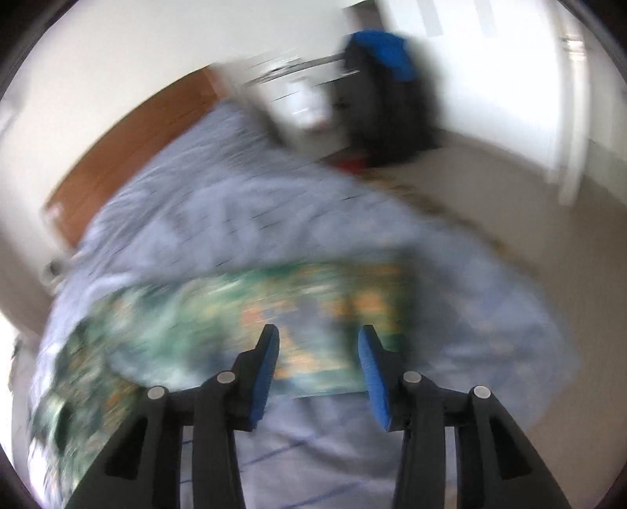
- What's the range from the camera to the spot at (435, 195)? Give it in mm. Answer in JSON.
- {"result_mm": 1182}
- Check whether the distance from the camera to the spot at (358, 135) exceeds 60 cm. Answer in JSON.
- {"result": true}
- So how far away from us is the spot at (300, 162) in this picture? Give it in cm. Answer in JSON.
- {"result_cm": 63.6}
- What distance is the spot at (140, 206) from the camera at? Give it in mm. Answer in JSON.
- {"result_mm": 1046}
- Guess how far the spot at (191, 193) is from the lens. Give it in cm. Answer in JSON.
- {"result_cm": 75.4}
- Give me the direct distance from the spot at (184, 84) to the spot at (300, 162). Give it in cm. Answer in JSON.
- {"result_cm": 153.1}
